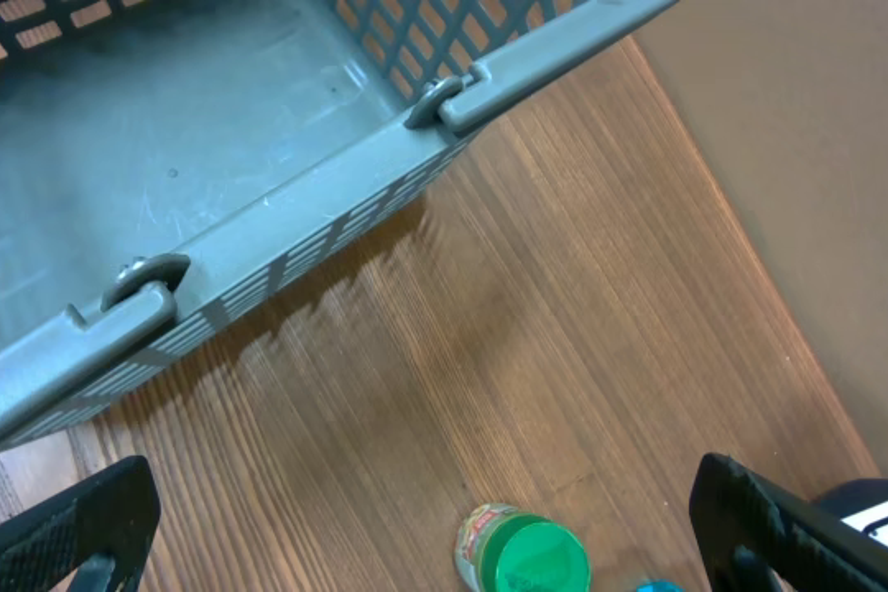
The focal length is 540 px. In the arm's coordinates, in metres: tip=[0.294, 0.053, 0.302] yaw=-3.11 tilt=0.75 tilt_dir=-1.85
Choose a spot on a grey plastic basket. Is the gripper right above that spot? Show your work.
Grey plastic basket: at (201, 140)
Where the gripper would land: (306, 444)
Offset right in the image ≈ -0.090 m
Offset up in the image ≈ 0.215 m
Image right, in the arm's axes = (cos(yaw), sin(yaw)) = (cos(-3.11), sin(-3.11)) = (-1.000, -0.032)
Image up, in the arm's axes = (-sin(yaw), cos(yaw)) = (0.032, -1.000)
Move = offset right × image right + offset up × image up = -0.090 × (-1.000, -0.032) + 0.215 × (0.032, -1.000) = (0.097, -0.212) m
New position = tip + move = (0.294, 0.053) + (0.097, -0.212) = (0.391, -0.159) m
Distance to move = √(0.097² + (-0.212)²) = 0.233 m
Lined up (within 0.02 m)? 0.233 ≥ 0.02, so no
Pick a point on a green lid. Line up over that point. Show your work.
Green lid: at (545, 564)
Where the gripper would land: (306, 444)
Offset right in the image ≈ 0.146 m
Offset up in the image ≈ -0.072 m
Image right, in the arm's axes = (cos(yaw), sin(yaw)) = (cos(-3.11), sin(-3.11)) = (-1.000, -0.032)
Image up, in the arm's axes = (-sin(yaw), cos(yaw)) = (0.032, -1.000)
Move = offset right × image right + offset up × image up = 0.146 × (-1.000, -0.032) + (-0.072) × (0.032, -1.000) = (-0.148, 0.067) m
New position = tip + move = (0.294, 0.053) + (-0.148, 0.067) = (0.146, 0.120) m
Distance to move = √((-0.148)² + 0.067²) = 0.162 m
Lined up already (within 0.02 m)? 0.162 ≥ 0.02, so no
